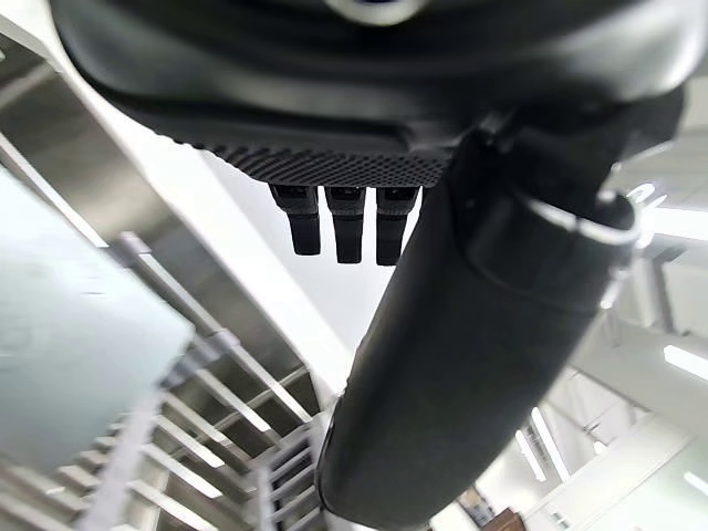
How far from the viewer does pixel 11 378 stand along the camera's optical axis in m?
0.10

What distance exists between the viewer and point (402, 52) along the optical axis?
0.133 feet

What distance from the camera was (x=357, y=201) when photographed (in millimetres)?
142

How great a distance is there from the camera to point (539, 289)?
4.9 centimetres

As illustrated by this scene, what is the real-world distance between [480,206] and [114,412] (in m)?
0.15

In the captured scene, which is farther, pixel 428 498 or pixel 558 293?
pixel 428 498

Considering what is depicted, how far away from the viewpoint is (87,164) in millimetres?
291

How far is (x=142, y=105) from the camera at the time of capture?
51 millimetres

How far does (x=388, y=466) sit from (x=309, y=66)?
0.08 metres

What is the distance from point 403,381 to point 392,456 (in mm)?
25

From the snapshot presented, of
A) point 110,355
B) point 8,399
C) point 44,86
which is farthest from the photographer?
point 44,86

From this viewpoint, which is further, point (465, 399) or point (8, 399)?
point (8, 399)

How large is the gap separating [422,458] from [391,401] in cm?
1.8

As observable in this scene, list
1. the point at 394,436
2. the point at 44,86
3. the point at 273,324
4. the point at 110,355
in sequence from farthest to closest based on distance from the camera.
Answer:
1. the point at 273,324
2. the point at 44,86
3. the point at 110,355
4. the point at 394,436

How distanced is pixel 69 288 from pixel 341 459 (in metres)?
0.12

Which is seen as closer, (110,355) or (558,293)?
(558,293)

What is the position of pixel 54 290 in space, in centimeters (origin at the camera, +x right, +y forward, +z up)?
(-11.8, 12.3, -0.3)

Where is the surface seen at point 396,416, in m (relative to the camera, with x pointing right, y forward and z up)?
(0.006, 0.070, -0.029)

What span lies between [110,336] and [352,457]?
114 mm

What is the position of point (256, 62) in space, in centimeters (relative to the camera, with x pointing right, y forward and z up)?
(-1.5, 4.2, 2.8)

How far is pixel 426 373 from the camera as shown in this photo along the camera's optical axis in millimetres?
62

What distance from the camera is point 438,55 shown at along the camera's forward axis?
0.132ft

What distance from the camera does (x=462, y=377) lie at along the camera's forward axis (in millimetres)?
60
